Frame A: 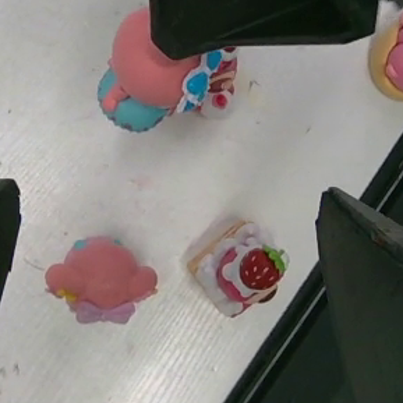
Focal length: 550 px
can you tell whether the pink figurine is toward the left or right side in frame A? Left
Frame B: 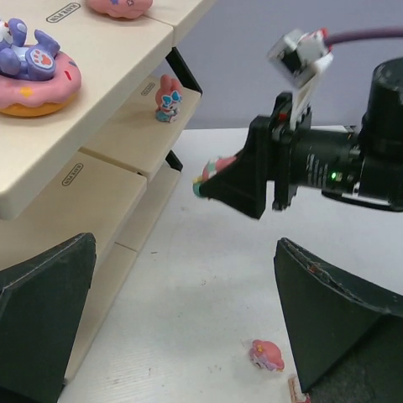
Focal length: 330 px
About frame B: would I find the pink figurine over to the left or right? Right
